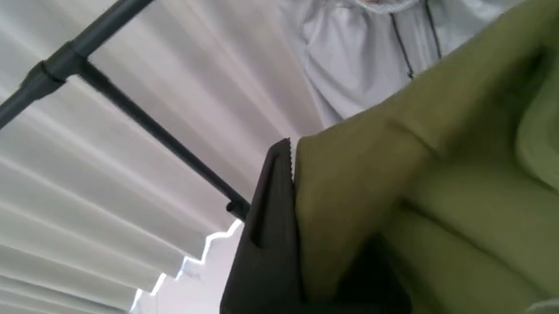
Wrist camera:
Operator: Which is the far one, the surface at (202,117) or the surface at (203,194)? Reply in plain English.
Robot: My answer is the surface at (203,194).
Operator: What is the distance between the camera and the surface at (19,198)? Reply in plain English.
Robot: 1.118 metres from the camera.
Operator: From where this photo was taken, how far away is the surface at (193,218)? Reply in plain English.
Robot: Close to 1.505 metres.
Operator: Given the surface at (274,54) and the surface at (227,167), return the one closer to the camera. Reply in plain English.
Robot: Looks like the surface at (274,54).
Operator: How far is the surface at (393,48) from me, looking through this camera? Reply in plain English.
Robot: The surface at (393,48) sits about 0.526 metres away.
